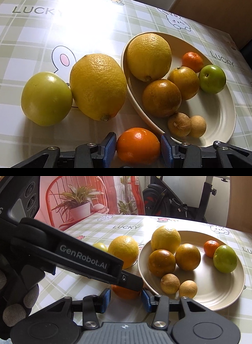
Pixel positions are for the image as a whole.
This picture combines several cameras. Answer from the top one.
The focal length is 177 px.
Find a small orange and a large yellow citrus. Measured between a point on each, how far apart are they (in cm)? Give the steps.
Small orange: at (138, 146), depth ≈ 13.6 cm
Large yellow citrus: at (149, 56), depth ≈ 19.1 cm
Offset across the image ≈ 8.4 cm
Depth offset = 19.1 - 13.6 = 5.5 cm
Total distance = √(offset across the image² + depth offset²) = √(8.4² + 5.5²) = 10.0 cm
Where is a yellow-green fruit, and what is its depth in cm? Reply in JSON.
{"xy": [46, 98], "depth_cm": 12.4}
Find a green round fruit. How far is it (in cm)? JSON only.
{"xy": [212, 78], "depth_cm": 25.0}
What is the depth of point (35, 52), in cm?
18.7
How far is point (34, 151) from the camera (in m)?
0.133
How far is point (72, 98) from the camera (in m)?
0.147
